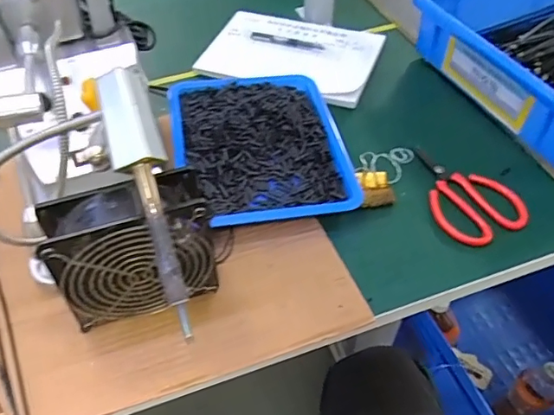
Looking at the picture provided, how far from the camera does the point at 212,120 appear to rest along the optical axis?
55.1 cm

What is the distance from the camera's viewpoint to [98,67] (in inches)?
19.69

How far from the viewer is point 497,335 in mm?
1140

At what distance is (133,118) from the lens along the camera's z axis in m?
0.33

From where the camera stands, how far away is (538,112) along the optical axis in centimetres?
53.1

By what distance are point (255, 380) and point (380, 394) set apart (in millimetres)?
514

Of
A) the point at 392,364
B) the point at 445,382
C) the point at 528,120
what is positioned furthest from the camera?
the point at 445,382

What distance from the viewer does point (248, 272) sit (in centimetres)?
46.8

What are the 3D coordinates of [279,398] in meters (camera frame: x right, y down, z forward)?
(0.004, 0.392, 1.063)

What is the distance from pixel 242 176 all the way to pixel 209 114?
89mm

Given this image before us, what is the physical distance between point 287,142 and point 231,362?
0.809 ft

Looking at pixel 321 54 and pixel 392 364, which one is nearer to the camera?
pixel 392 364

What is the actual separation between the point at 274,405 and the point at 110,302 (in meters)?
0.75

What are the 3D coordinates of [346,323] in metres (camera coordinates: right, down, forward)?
(0.057, 0.097, 0.432)

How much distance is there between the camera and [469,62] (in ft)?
1.97

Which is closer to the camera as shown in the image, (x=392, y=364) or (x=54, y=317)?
(x=54, y=317)

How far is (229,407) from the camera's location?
3.457 feet

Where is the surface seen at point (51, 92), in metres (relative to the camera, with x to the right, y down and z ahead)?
(-0.216, -0.110, 0.482)

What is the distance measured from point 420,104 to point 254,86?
0.20m

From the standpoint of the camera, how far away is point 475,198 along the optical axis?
52.6 centimetres

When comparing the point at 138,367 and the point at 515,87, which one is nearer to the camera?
the point at 138,367

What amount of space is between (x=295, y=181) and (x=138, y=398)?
25.3cm

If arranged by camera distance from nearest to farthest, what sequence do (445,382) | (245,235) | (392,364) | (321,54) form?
(245,235)
(392,364)
(321,54)
(445,382)
